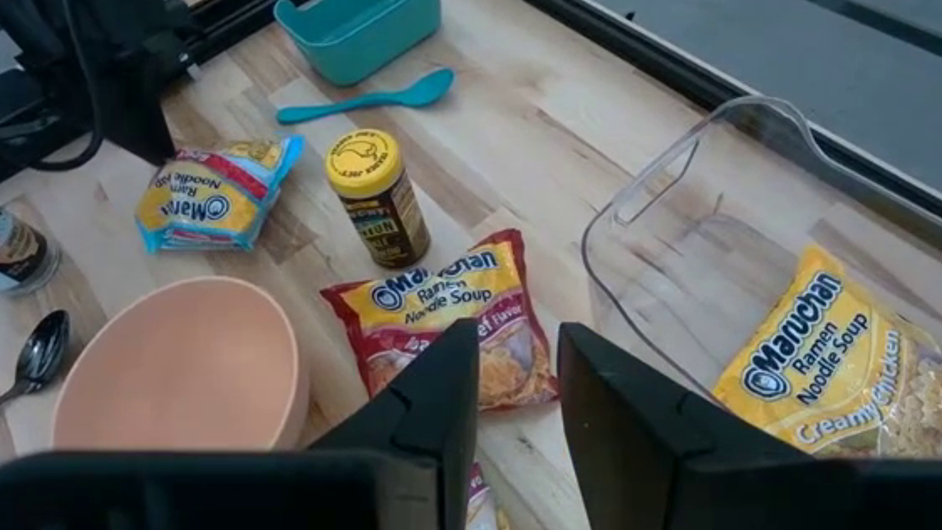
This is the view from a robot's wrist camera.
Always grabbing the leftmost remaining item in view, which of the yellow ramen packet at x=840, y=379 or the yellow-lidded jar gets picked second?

the yellow ramen packet

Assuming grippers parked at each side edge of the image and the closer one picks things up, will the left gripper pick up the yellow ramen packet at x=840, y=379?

no

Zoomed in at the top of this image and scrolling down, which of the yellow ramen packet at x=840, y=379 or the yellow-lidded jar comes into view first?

the yellow-lidded jar

